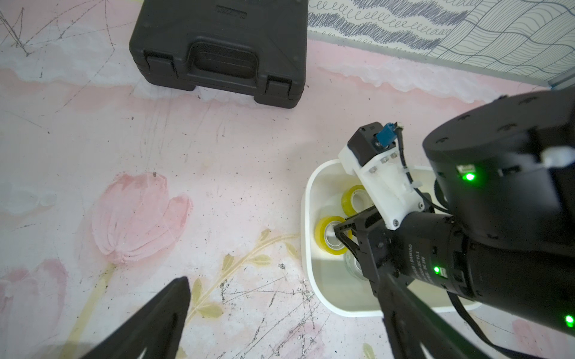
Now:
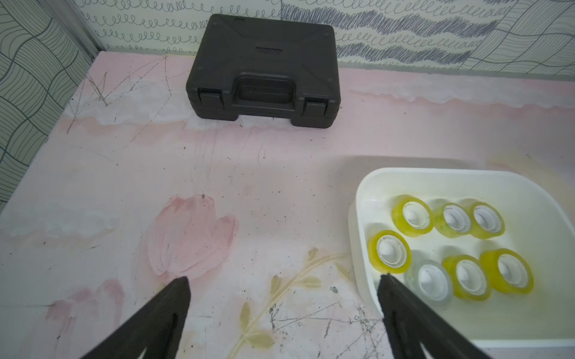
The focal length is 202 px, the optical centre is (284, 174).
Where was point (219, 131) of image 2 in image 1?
[174, 101]
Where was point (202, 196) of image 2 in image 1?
[153, 174]
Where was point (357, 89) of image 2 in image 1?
[327, 68]
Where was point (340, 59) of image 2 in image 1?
[314, 29]
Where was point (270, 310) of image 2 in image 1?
[221, 285]
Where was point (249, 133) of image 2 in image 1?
[207, 106]
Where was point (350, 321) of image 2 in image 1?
[293, 292]
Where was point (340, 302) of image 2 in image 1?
[286, 277]
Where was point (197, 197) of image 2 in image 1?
[148, 175]
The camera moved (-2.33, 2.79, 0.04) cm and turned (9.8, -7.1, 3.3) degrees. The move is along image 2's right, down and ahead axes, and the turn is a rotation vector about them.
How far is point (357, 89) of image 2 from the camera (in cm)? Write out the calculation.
In image 1: (327, 68)
Lens distortion: small, but non-square pixels can throw off triangulation
Depth by eye ≈ 39.4 cm
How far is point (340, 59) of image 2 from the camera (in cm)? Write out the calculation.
In image 1: (314, 29)
Lens distortion: small, but non-square pixels can throw off triangulation
Depth by eye ≈ 44.5 cm
